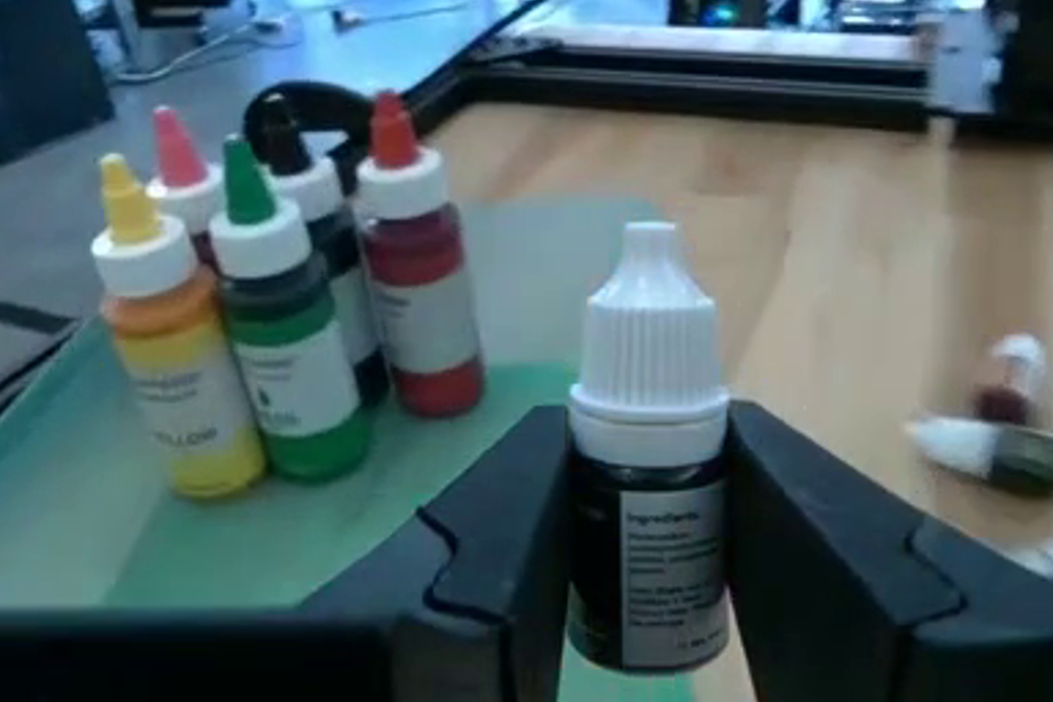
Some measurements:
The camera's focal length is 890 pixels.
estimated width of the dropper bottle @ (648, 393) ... 1.6 centimeters
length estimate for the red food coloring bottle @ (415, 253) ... 11.7 centimeters
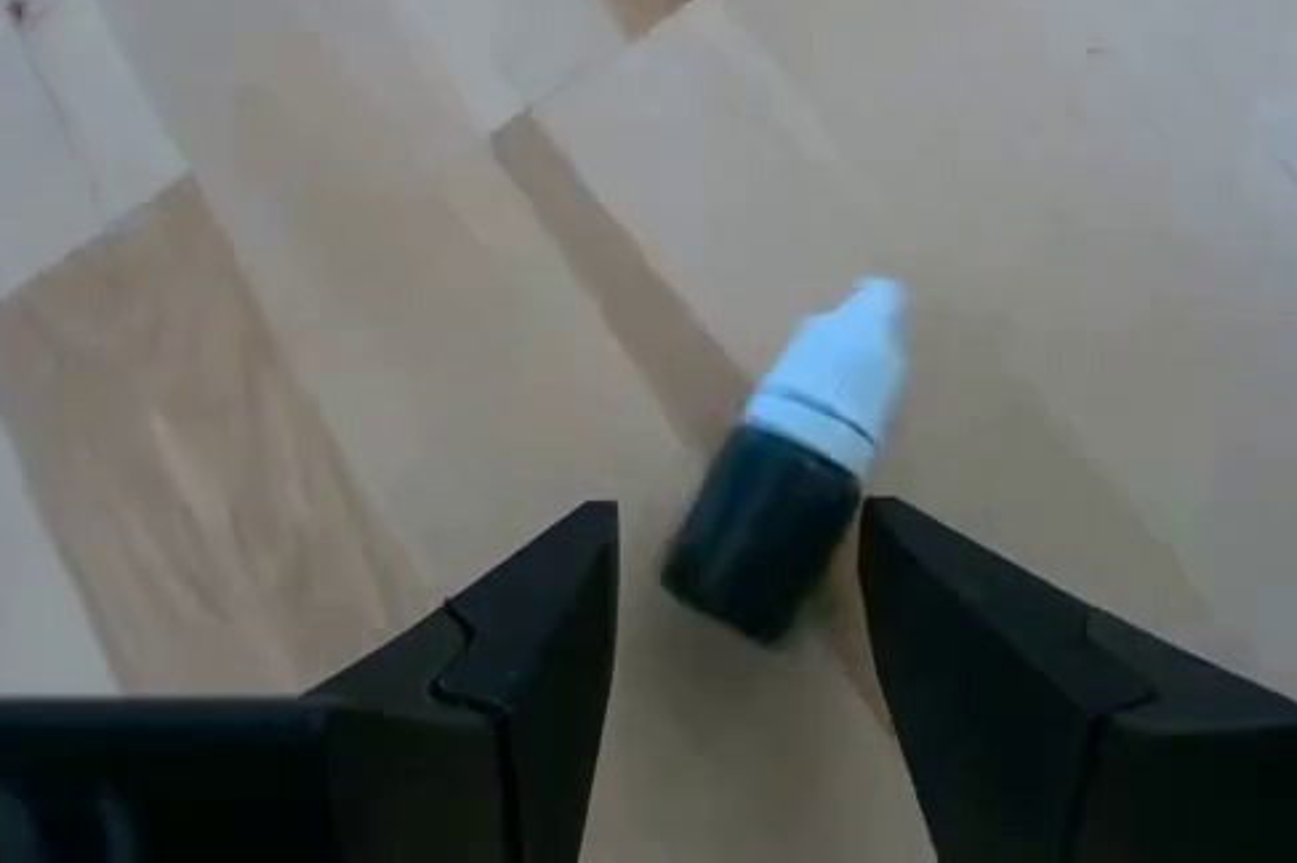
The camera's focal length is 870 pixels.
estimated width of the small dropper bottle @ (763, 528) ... 1.6 centimeters
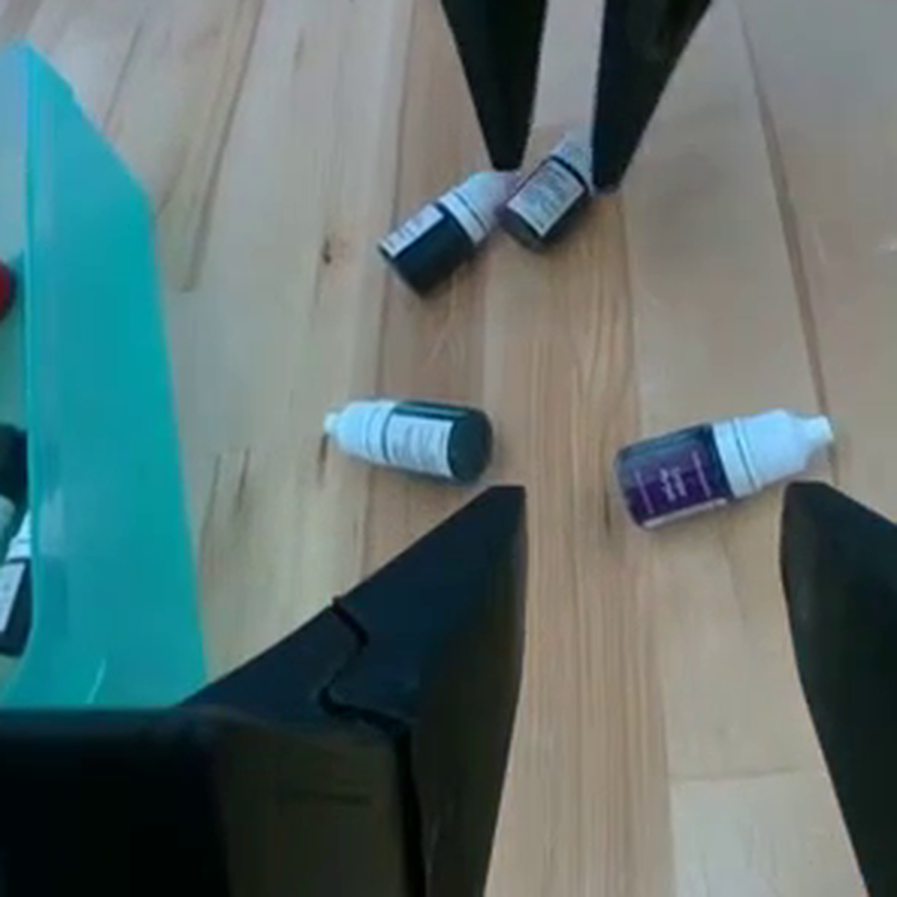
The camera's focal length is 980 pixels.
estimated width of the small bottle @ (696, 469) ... 1.7 centimeters
